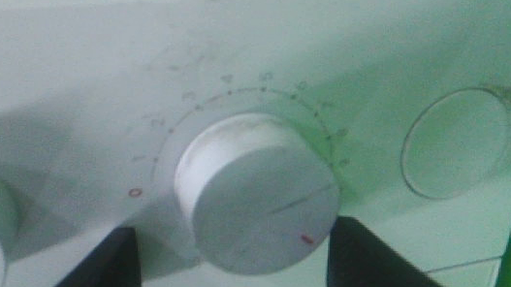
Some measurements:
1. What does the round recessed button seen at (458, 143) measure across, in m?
0.033m
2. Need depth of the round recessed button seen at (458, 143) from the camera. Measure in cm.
13.6cm
